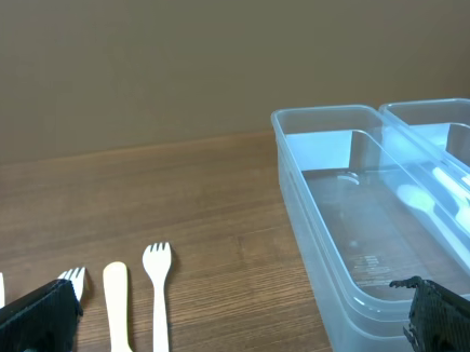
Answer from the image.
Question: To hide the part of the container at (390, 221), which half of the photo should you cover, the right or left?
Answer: Right.

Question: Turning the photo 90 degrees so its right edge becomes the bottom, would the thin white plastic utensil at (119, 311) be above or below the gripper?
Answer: Above.

